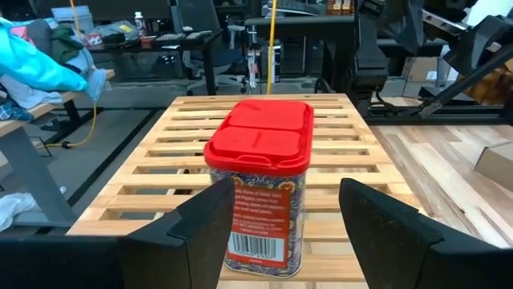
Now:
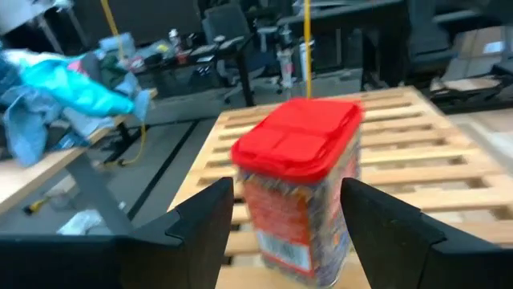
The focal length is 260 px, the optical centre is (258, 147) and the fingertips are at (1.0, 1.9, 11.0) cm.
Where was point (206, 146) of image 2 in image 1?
[151, 133]
